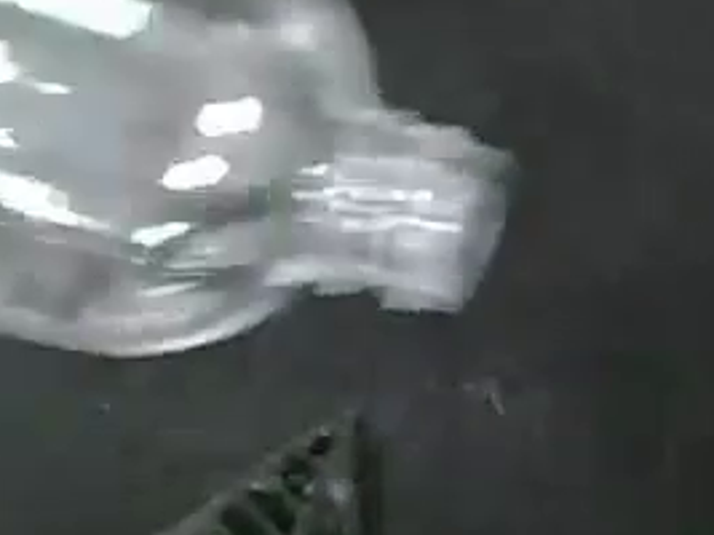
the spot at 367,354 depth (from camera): 154 millimetres
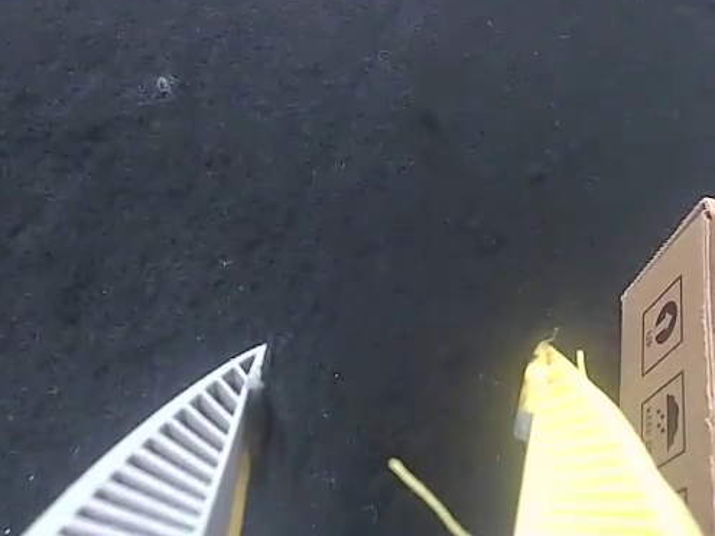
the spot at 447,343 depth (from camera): 215 millimetres
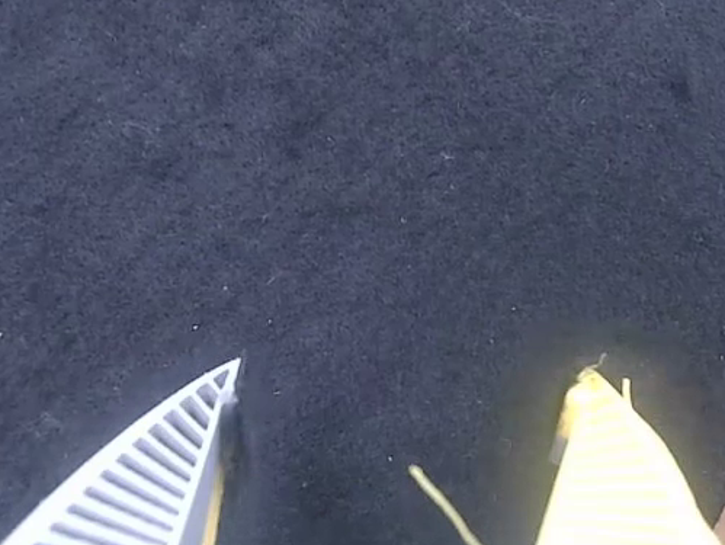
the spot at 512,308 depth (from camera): 203 millimetres
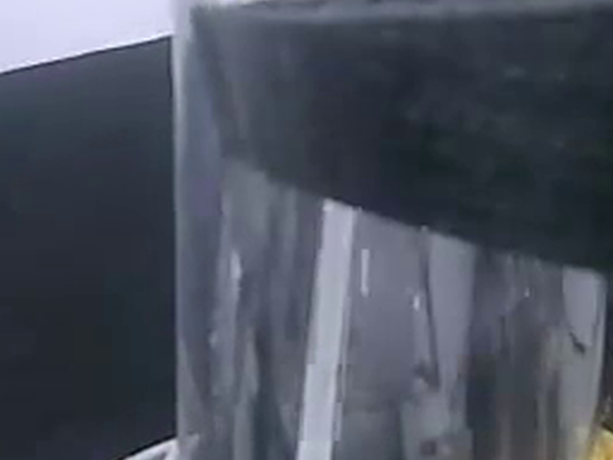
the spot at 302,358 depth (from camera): 100 millimetres
